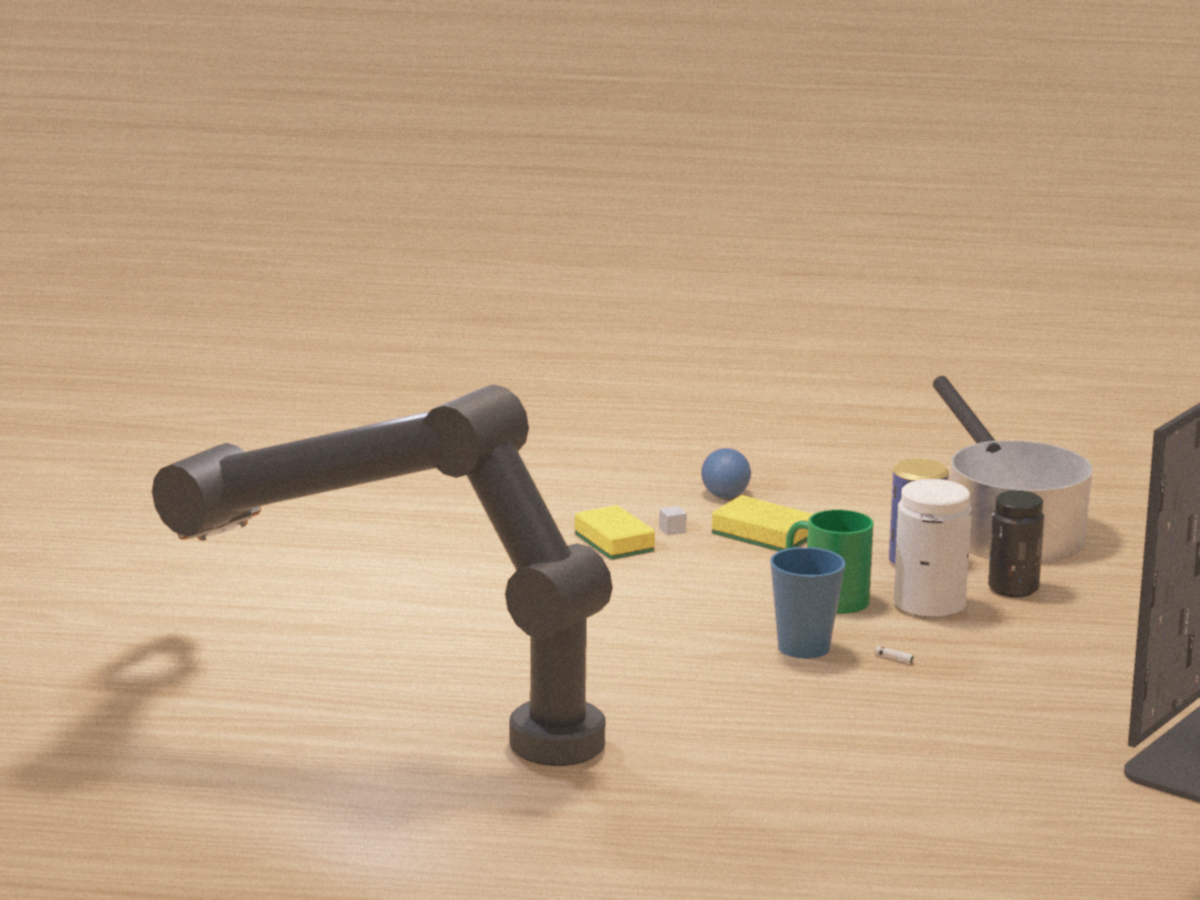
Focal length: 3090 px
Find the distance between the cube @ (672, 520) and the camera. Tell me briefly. Somewhere near 3.75 m.
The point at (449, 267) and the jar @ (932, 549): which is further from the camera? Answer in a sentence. The point at (449, 267) is the more distant one.
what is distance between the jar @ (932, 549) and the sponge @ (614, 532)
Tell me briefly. Around 0.41 m.
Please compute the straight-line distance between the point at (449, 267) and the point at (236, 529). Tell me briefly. 1.10 m
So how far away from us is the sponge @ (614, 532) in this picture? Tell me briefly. 3.68 m from the camera.
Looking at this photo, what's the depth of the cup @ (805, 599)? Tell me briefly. About 3.38 m from the camera.
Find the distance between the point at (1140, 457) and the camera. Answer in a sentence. It's 4.03 m away.
